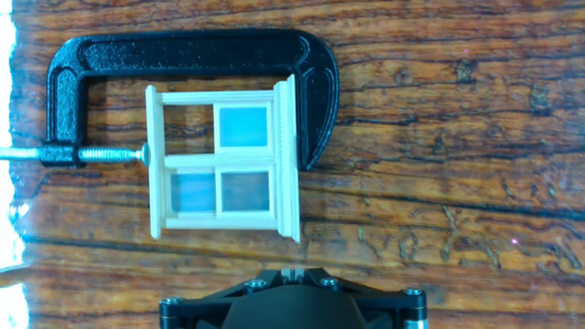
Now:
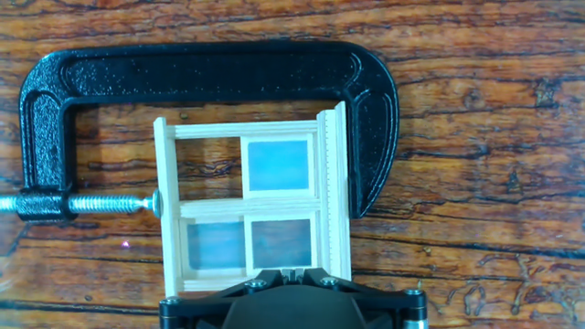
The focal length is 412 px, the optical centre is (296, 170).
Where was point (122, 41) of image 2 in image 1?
[127, 30]
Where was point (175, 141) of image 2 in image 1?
[163, 107]
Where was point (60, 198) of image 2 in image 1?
[72, 149]
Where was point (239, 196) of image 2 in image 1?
[212, 152]
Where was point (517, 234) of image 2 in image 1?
[444, 189]
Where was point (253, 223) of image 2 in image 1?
[223, 174]
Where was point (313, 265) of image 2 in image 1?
[270, 211]
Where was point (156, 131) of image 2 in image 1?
[147, 96]
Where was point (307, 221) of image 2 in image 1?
[266, 173]
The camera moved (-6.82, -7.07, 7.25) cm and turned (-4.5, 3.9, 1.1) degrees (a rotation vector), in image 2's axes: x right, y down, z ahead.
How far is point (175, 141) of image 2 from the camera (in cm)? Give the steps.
Same point in image 1: (163, 107)
Lens distortion: small
Without the rotation = (163, 107) rotated by (4.5, -3.9, -1.1) degrees = (127, 74)
Parallax in y = 74 - 141 = -67 px
Pixels from centre = 74 - 170 = -96 px
Depth = (focal length * move down - pixels from centre * move ahead) / parallax = (412 * (-7.07) - (-96) * 7.25) / (-67) = (-2912.84 - (-696)) / (-67) = -2216.84 / (-67) = 33.1 cm
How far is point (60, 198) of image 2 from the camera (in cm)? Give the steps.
Same point in image 1: (72, 149)
Lens distortion: small
Without the rotation = (72, 149) rotated by (4.5, -3.9, -1.1) degrees = (32, 120)
Parallax in y = 120 - 198 = -78 px
Pixels from centre = 120 - 170 = -50 px
Depth = (focal length * move down - pixels from centre * move ahead) / parallax = (412 * (-7.07) - (-50) * 7.25) / (-78) = (-2912.84 - (-362.5)) / (-78) = -2550.34 / (-78) = 32.7 cm
